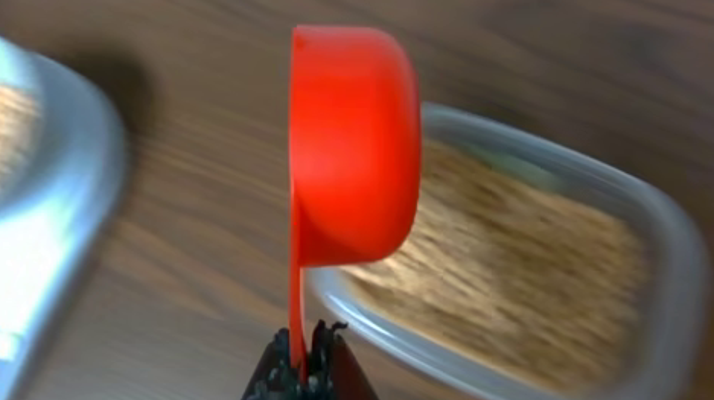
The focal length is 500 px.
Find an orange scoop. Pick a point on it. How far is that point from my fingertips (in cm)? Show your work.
Where the fingertips would meet: at (290, 382), depth ≈ 9.5 cm
Orange scoop: at (355, 126), depth ≈ 10.3 cm
Ahead = object depth - fingertip depth = 10.3 - 9.5 = 0.8 cm
Right of the fingertips ≈ 1.3 cm
Down from the fingertips ≈ -5.0 cm
Distance = √(ahead² + right² + down²) = √(0.8² + 1.3² + (-5.0)²) = 5.2 cm
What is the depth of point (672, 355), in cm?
20.6
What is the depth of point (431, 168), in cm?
25.1
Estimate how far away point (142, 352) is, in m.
0.291
